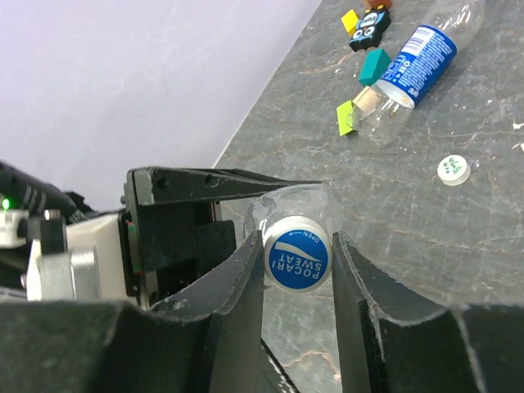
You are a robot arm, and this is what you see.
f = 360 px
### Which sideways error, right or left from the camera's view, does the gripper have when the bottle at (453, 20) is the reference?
left

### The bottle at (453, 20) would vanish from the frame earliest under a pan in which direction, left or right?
left

